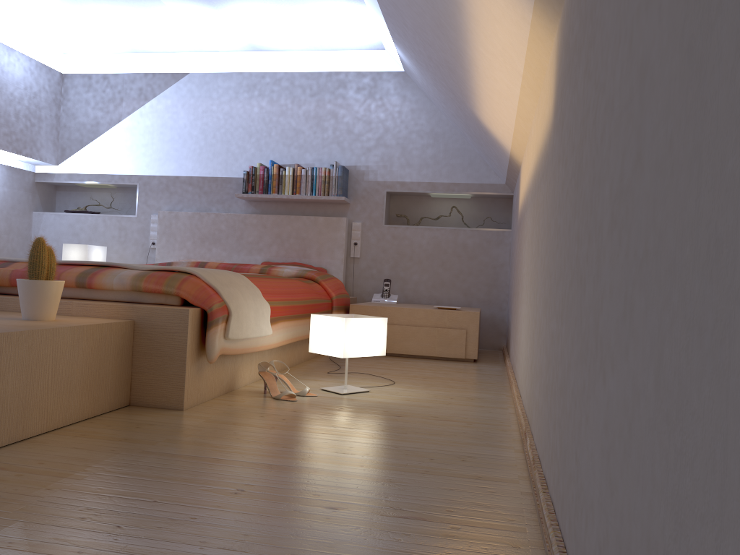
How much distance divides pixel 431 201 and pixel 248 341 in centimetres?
309

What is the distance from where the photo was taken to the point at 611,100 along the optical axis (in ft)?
2.92

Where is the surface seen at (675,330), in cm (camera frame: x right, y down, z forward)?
(25, 4, 53)

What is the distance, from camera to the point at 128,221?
18.4ft

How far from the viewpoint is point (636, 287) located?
68cm

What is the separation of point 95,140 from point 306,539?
5.34 metres

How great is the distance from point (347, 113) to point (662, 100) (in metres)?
4.83

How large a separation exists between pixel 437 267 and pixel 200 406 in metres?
3.06

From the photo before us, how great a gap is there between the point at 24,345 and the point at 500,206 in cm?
419

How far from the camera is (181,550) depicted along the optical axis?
1.13 meters

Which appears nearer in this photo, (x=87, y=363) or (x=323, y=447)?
(x=323, y=447)

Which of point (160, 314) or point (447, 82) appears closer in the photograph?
point (160, 314)

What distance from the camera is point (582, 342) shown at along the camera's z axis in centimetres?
105

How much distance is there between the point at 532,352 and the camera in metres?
2.11

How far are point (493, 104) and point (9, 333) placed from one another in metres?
2.47

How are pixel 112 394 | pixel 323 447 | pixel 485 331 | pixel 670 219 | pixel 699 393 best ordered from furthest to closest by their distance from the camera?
pixel 485 331 → pixel 112 394 → pixel 323 447 → pixel 670 219 → pixel 699 393

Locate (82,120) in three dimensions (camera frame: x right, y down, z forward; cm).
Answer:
(-257, -140, 572)

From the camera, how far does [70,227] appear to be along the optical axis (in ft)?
18.8

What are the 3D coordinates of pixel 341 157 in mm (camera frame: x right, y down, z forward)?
(-235, -986, 5283)

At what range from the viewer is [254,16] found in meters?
4.69

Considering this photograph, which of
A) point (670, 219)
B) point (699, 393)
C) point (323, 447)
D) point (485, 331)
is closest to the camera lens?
point (699, 393)

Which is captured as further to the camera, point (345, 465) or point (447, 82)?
point (447, 82)

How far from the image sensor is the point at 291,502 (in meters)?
1.39
